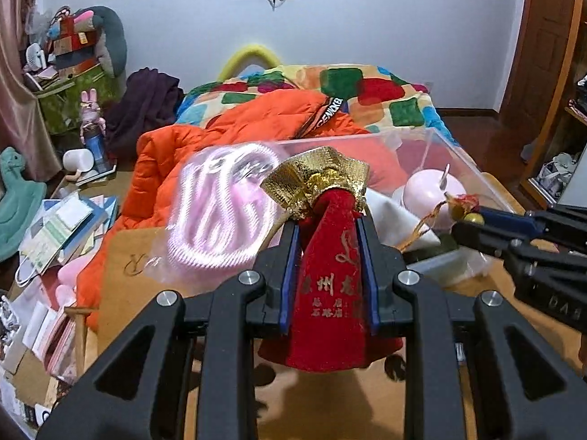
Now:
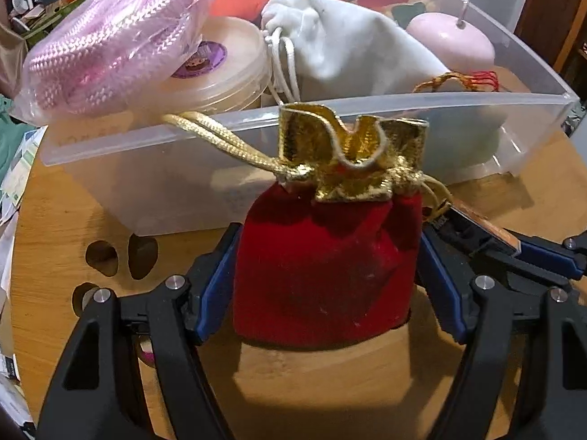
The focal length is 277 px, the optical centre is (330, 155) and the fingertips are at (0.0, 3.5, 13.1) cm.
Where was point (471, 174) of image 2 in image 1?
[450, 282]
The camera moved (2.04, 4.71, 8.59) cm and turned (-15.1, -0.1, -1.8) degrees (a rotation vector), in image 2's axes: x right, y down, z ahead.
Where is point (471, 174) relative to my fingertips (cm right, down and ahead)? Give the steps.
Same point in image 1: (450, 282)
Lens distortion: too large to triangulate
Estimated depth: about 15.5 cm
Right of the camera: about 8.6 cm
Down from the camera: about 1.2 cm
Offset = (right, down, depth) - fingertips = (8.6, 1.2, 15.5) - (0.0, 3.5, 13.1) = (8.6, -2.3, 2.4) cm
Between the fingers? no
